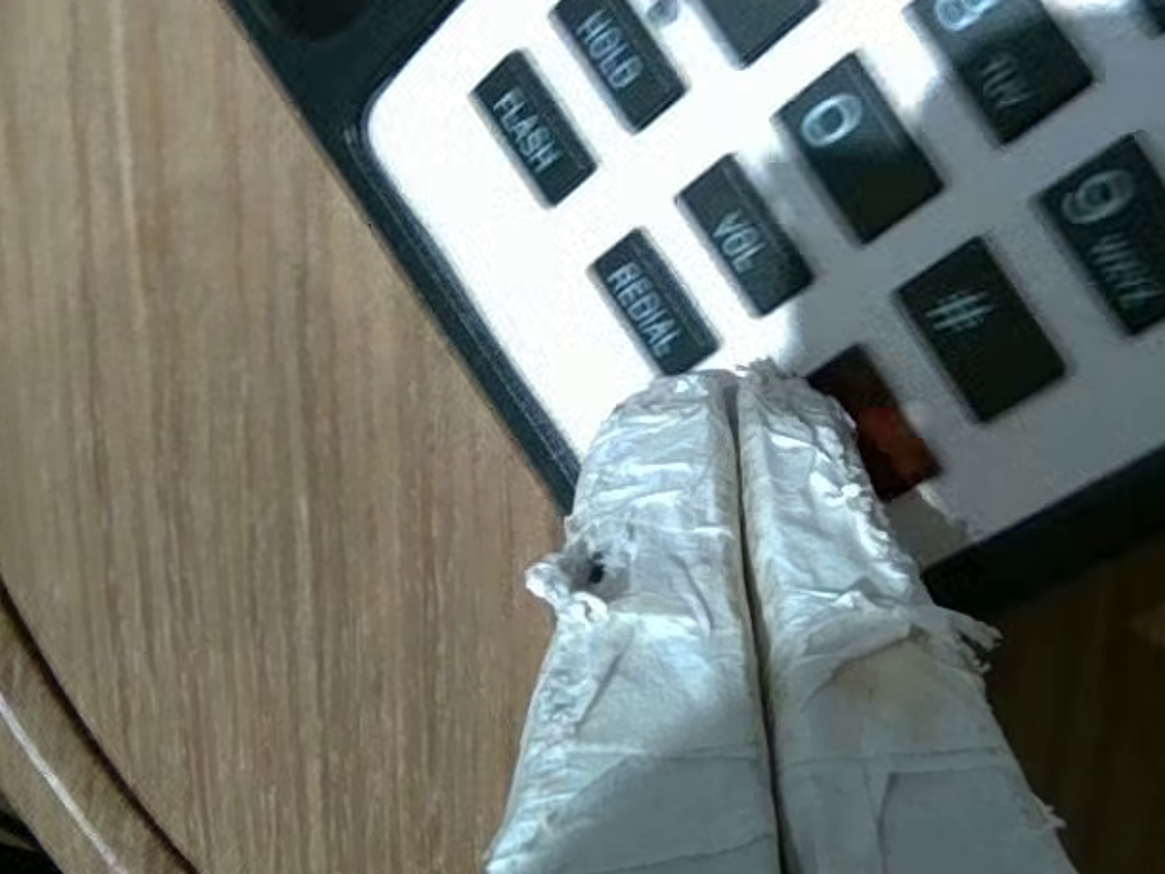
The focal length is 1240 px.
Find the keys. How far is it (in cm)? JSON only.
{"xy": [884, 157], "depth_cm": 10.9}
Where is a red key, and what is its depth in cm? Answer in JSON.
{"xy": [879, 419], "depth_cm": 11.6}
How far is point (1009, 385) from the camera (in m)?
0.110
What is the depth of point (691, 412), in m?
0.111
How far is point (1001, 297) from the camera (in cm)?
10.8
